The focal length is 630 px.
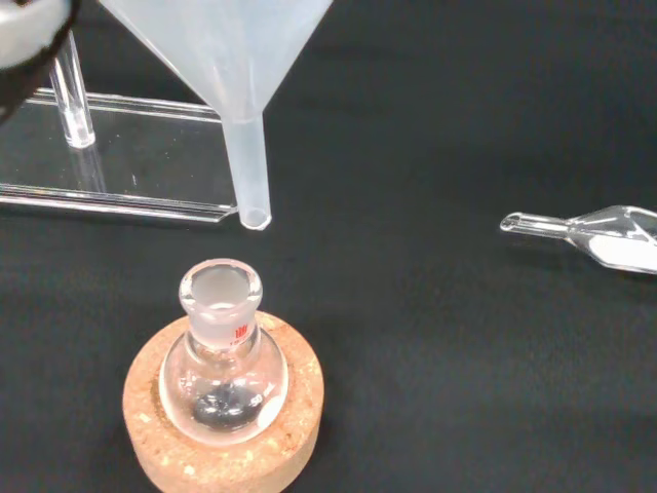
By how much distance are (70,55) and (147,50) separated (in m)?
0.13

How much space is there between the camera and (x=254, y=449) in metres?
0.23

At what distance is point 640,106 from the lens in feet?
1.58

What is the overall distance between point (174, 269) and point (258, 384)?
11.3 cm

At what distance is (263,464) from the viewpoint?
0.755 ft

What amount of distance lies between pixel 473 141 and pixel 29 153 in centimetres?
28.0

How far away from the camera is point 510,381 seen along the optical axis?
0.983 ft

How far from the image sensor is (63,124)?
0.37 m

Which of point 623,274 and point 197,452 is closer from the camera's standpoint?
point 197,452

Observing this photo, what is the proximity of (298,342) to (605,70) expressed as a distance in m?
0.39

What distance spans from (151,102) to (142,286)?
15.2 cm

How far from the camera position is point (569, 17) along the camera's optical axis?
22.52 inches

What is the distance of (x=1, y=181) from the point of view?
1.157ft

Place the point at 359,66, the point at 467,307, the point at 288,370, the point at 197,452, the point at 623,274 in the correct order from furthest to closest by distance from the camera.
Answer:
the point at 359,66 → the point at 623,274 → the point at 467,307 → the point at 288,370 → the point at 197,452

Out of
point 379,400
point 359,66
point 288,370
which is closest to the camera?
point 288,370

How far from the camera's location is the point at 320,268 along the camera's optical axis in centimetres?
33.6

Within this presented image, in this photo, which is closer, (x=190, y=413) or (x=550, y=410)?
(x=190, y=413)

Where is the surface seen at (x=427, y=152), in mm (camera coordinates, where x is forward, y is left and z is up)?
(415, -64, 63)

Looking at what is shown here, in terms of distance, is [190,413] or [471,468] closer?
[190,413]

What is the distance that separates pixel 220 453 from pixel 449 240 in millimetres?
187

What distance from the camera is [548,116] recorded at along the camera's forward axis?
459 mm

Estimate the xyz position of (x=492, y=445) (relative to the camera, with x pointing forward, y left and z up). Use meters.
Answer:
(0.276, -0.070, -0.087)

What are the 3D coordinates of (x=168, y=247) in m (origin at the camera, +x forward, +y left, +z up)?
(0.336, 0.087, 0.000)
